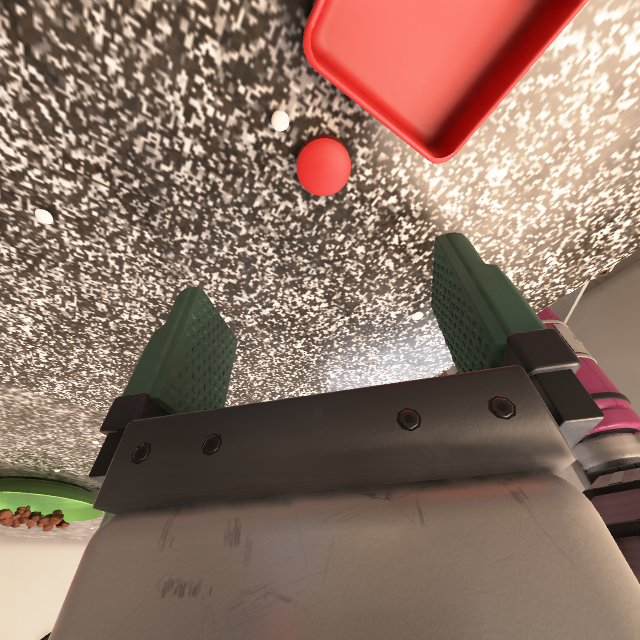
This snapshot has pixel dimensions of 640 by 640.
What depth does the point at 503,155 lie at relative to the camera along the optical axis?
7.05 inches

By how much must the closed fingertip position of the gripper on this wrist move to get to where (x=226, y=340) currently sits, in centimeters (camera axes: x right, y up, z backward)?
(-4.4, -2.0, -0.7)

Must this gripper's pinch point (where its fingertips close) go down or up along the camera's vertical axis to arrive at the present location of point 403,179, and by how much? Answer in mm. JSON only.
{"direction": "up", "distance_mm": 78}

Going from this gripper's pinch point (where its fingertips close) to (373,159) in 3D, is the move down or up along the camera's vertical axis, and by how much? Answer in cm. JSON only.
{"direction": "up", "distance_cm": 8.6}

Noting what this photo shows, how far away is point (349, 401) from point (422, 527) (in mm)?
26

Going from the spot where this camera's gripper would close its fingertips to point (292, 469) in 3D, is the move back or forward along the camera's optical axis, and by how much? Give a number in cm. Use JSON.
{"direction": "back", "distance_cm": 7.2}

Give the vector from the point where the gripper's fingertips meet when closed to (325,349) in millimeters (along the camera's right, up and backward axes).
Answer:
(5, -42, -180)

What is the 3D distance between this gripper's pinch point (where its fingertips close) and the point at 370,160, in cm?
10.2

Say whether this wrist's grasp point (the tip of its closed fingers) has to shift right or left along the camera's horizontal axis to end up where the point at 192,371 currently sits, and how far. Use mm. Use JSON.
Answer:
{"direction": "left", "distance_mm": 47}

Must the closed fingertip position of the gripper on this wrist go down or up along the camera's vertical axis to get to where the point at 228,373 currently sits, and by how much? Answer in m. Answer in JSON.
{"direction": "down", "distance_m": 0.035}

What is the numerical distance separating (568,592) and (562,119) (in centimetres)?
22.1

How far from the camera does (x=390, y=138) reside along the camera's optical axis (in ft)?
0.559

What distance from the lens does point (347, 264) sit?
0.765ft

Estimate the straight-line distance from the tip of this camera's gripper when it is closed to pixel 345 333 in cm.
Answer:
16.6

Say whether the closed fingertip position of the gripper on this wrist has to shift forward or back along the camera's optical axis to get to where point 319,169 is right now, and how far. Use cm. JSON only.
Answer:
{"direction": "forward", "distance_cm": 4.1}

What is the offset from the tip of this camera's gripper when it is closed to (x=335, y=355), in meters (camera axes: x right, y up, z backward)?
(0.016, -0.049, -0.188)

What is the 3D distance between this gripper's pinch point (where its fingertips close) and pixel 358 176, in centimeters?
9.8

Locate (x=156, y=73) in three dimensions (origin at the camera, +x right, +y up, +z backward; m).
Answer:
(-0.080, 0.121, -0.146)

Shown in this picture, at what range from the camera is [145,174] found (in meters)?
0.180

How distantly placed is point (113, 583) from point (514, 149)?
9.69 inches
